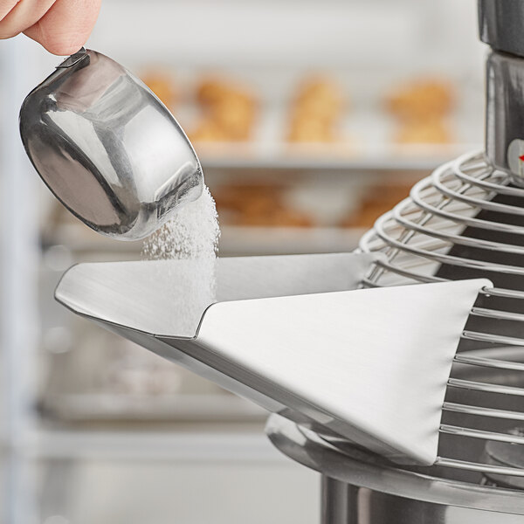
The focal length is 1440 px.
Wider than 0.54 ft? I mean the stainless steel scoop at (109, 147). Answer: no
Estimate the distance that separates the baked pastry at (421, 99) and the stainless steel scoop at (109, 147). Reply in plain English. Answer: I'd say 5.1 ft.
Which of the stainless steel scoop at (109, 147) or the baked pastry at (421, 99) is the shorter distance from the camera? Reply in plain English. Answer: The stainless steel scoop.
